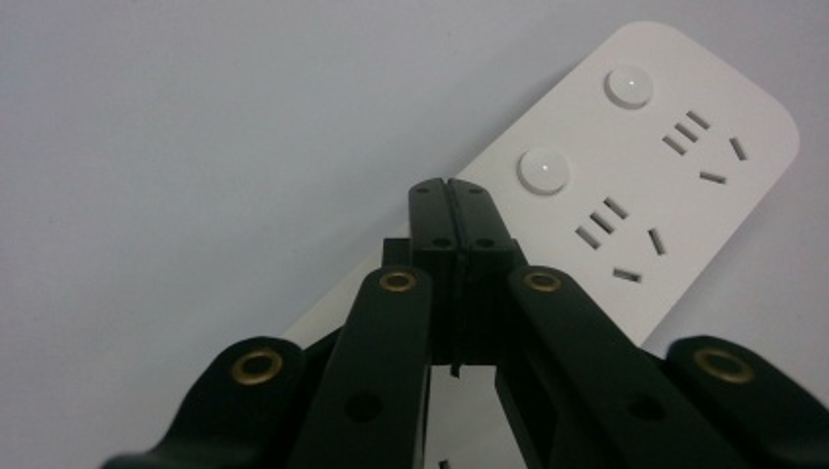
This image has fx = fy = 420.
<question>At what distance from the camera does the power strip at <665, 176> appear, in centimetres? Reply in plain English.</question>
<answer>The distance from the camera to the power strip at <665, 176> is 12.3 centimetres.</answer>
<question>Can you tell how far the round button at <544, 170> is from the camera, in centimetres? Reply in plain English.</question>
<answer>From the lens, the round button at <544, 170> is about 12.1 centimetres away.</answer>
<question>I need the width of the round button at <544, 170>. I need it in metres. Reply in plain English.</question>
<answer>The width across the round button at <544, 170> works out to 0.015 metres.</answer>
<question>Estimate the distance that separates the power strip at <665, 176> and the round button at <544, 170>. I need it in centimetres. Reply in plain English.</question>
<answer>Between the power strip at <665, 176> and the round button at <544, 170>, the distance is 3.6 centimetres.</answer>
